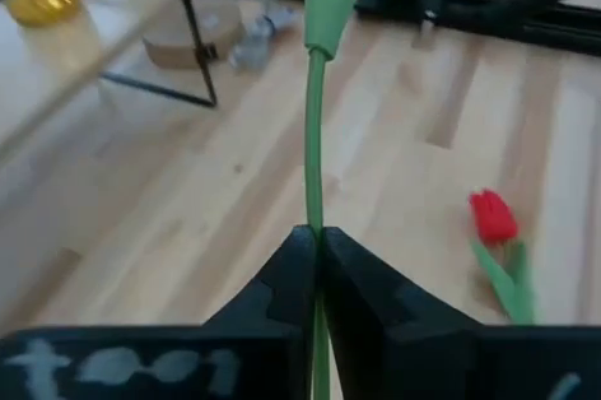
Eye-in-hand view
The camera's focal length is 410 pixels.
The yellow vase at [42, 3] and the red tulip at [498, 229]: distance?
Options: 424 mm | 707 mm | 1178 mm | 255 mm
424 mm
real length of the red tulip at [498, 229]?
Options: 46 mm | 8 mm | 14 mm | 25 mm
46 mm
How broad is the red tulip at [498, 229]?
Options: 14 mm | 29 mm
29 mm
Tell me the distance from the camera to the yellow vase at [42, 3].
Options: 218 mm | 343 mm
343 mm
